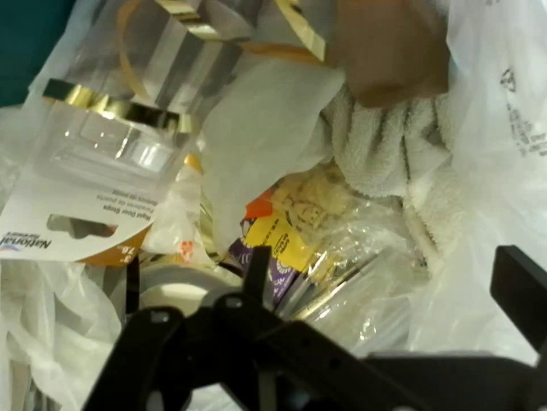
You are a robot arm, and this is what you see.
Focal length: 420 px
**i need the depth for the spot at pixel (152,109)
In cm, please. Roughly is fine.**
About 18 centimetres.

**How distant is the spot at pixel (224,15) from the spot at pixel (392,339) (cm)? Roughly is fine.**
About 22 centimetres.

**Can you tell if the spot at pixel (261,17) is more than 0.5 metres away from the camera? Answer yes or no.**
No.

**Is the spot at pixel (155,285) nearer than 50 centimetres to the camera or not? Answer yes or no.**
Yes.

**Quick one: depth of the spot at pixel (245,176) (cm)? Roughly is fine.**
About 20 centimetres.

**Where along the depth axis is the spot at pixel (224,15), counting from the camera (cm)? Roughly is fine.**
About 18 centimetres.

